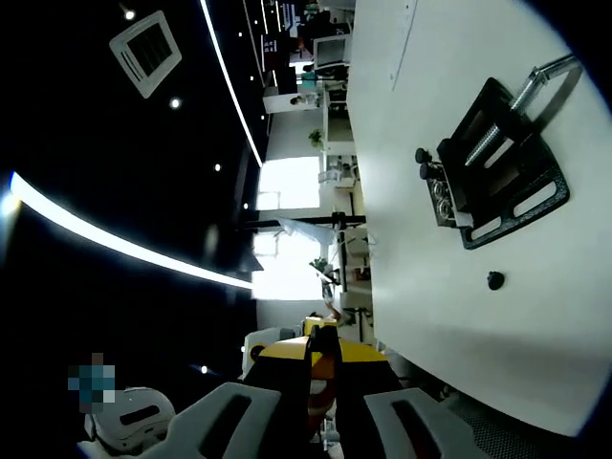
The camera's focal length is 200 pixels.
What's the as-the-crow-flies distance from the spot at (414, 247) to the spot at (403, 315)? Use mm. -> 154 mm
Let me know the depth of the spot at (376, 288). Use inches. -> 24.3 in
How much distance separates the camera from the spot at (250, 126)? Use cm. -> 383.5 cm
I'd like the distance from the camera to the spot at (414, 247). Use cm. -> 34.1 cm
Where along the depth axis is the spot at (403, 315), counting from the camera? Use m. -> 0.386 m
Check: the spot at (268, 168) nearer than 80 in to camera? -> No
